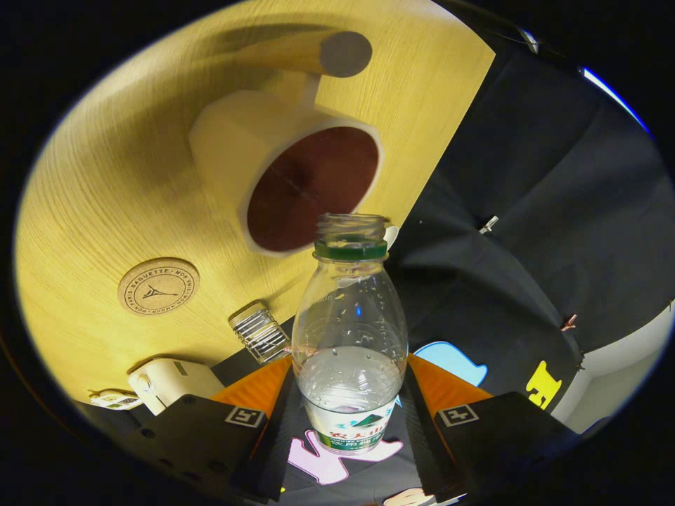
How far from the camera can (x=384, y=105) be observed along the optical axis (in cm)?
22.5

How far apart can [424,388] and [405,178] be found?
453 mm

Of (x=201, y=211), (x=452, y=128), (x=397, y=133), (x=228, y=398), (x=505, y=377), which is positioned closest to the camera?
(x=228, y=398)

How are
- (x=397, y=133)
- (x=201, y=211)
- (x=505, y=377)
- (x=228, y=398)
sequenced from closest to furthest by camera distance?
(x=228, y=398)
(x=201, y=211)
(x=397, y=133)
(x=505, y=377)

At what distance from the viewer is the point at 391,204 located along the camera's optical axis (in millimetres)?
506

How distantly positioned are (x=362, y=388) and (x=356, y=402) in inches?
0.42

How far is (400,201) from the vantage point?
0.528 meters

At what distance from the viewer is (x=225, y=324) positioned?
343mm

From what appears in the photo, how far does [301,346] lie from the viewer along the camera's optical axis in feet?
0.315

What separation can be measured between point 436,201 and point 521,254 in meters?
0.454

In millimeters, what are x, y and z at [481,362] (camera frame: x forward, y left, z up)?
(569, -471, -417)

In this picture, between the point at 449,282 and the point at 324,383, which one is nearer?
the point at 324,383

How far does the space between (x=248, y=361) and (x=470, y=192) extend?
1033 millimetres

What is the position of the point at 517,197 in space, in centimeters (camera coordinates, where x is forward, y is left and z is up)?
(65.2, -67.1, 25.2)

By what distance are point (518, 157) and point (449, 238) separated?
1.562 ft

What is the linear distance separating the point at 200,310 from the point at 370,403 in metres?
0.270

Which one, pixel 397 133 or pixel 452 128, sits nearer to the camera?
pixel 397 133

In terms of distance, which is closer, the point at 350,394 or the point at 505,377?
the point at 350,394

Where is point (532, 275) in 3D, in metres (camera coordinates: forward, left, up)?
(0.728, -0.841, -0.103)

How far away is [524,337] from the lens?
623mm

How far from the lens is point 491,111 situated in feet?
1.753

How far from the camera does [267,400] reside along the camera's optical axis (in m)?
0.079

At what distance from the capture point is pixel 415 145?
0.353m
